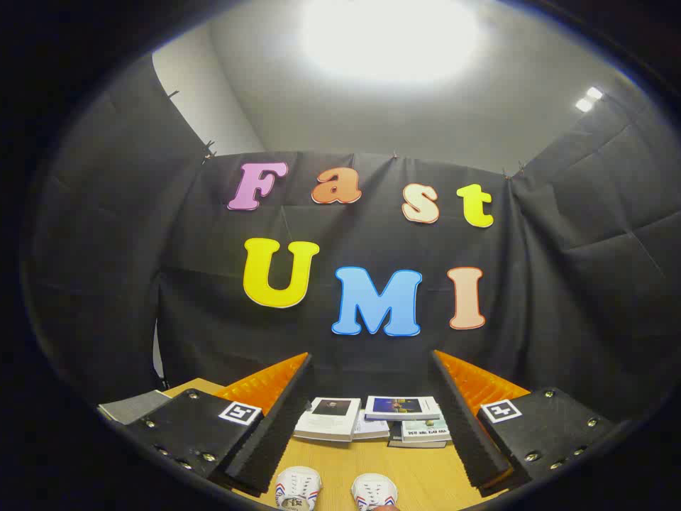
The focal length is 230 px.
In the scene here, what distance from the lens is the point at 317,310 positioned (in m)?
0.92

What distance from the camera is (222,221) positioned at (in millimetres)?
1067

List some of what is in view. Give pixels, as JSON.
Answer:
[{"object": "wooden table", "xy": [372, 462]}]

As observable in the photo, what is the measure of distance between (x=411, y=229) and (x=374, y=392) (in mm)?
820

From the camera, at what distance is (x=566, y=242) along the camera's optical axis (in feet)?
1.94

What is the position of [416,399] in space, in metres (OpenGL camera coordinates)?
(0.237, -0.559, -0.615)

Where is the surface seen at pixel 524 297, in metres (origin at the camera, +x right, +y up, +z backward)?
(0.780, -0.204, -0.755)

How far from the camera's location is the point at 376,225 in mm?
1019

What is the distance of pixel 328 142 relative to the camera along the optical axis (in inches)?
107.53

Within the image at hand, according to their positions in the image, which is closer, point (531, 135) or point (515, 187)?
point (515, 187)

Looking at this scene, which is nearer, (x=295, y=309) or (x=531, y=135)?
(x=295, y=309)

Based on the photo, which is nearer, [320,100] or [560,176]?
[560,176]

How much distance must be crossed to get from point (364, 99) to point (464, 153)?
1.45 metres

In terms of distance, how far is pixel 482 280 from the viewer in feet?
2.88

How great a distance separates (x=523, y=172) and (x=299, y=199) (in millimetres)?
1219

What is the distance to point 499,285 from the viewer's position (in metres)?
0.85

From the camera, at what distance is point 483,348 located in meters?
0.78

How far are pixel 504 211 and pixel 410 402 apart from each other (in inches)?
42.63
